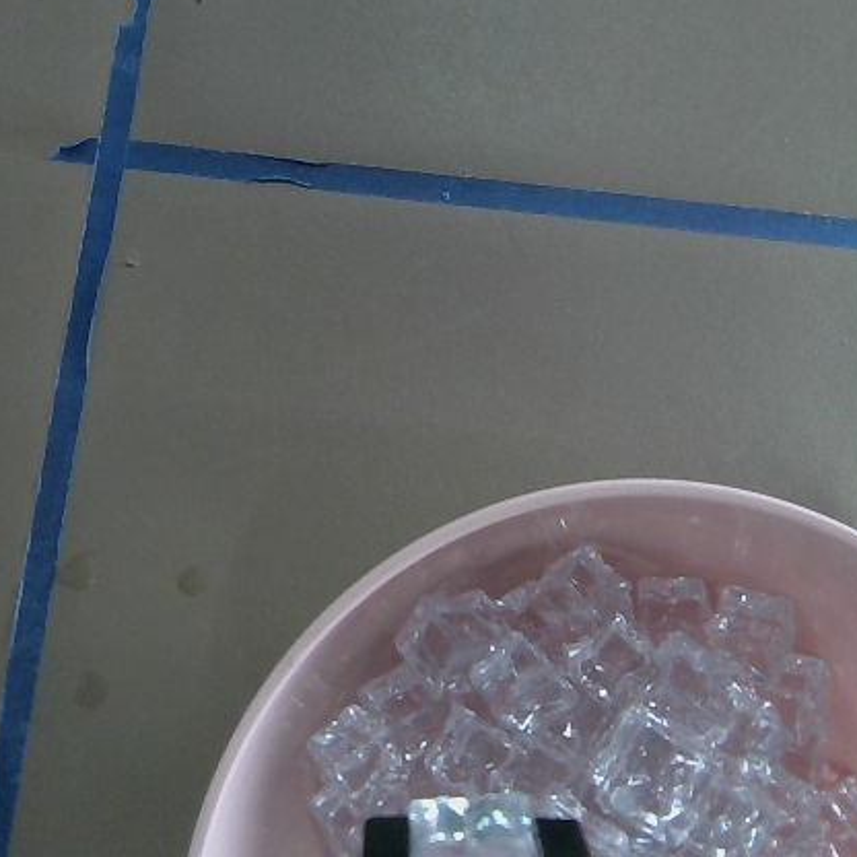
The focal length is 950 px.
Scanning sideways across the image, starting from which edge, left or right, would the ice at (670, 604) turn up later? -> left
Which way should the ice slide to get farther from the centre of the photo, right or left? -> right
